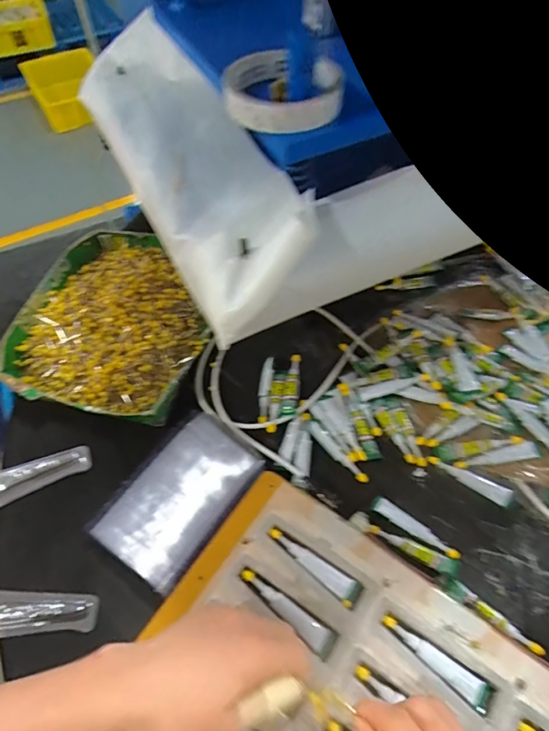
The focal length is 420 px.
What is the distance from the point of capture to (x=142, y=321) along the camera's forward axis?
493 mm

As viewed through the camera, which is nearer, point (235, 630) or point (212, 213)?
point (235, 630)

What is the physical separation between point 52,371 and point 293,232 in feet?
1.066

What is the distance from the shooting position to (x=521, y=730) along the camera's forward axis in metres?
0.305

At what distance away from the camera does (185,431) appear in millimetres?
443

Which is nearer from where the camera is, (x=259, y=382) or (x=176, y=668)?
(x=176, y=668)

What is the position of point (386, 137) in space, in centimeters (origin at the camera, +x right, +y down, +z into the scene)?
(9.1, -18.5, 34.5)

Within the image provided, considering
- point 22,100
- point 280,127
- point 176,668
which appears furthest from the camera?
point 22,100

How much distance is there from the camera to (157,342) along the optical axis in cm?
48.5

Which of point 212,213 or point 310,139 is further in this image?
point 212,213

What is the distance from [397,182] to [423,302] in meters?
0.223

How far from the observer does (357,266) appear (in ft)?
1.195

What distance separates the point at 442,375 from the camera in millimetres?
476

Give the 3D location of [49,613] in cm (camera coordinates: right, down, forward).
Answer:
(-19.6, 21.6, 37.0)

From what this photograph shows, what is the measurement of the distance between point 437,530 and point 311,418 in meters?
0.163

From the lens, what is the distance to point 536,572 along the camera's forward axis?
15.30 inches

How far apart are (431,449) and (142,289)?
0.374 m

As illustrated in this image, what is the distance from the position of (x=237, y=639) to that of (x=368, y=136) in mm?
378

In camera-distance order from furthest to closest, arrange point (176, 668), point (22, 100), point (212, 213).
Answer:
point (22, 100)
point (212, 213)
point (176, 668)

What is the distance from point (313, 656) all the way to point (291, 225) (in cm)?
32.1

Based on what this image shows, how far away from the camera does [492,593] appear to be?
14.93 inches

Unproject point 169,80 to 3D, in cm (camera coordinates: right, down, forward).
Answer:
(-11.4, -30.8, 45.9)

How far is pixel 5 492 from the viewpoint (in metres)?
0.425
